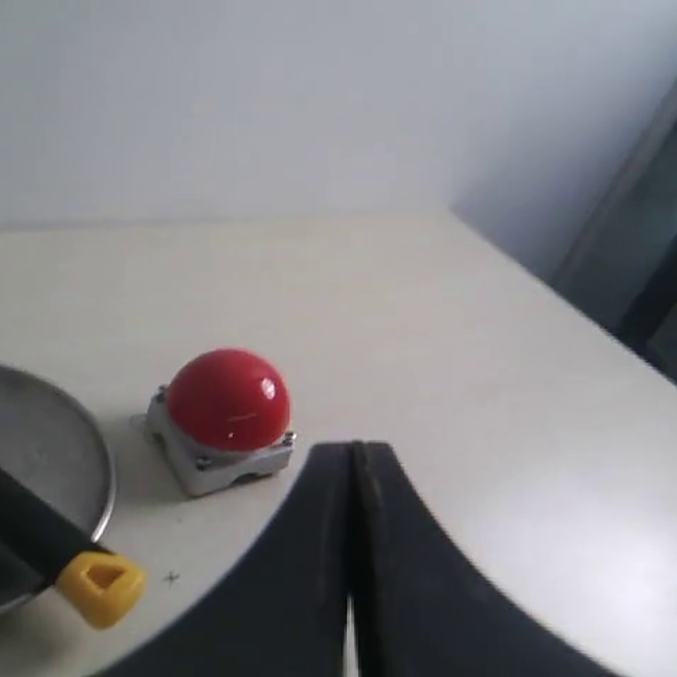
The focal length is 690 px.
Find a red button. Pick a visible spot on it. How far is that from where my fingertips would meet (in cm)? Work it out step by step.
Where the fingertips would meet: pixel (358, 492), depth ≈ 12.0 cm
Red button: pixel (227, 398), depth ≈ 48.2 cm
Ahead = object depth - fingertip depth = 48.2 - 12.0 = 36.2 cm
Right of the fingertips ≈ -8.5 cm
Down from the fingertips ≈ 3.2 cm
Distance = √(ahead² + right² + down²) = √(36.2² + (-8.5)² + 3.2²) = 37.3 cm
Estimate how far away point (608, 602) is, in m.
0.548
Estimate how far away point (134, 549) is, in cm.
43.5
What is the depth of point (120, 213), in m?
0.716
